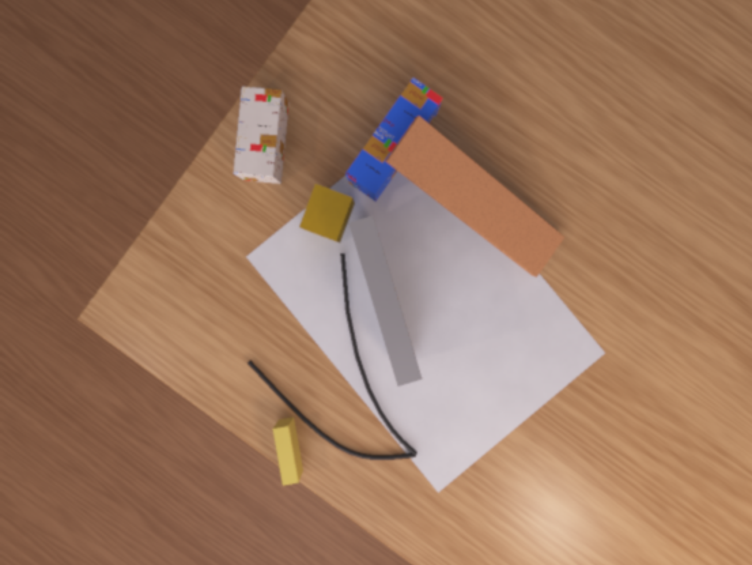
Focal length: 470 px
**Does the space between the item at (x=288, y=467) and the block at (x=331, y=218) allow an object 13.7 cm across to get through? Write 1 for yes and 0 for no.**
1

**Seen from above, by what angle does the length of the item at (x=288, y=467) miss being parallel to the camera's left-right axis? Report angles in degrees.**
80°.

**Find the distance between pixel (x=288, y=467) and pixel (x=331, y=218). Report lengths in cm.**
29.3 cm.

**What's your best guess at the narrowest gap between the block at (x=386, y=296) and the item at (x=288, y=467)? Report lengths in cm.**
14.0 cm.

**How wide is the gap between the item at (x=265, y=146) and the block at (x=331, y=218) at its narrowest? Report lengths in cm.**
5.0 cm.

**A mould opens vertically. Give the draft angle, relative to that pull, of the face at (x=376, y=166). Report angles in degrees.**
90°.

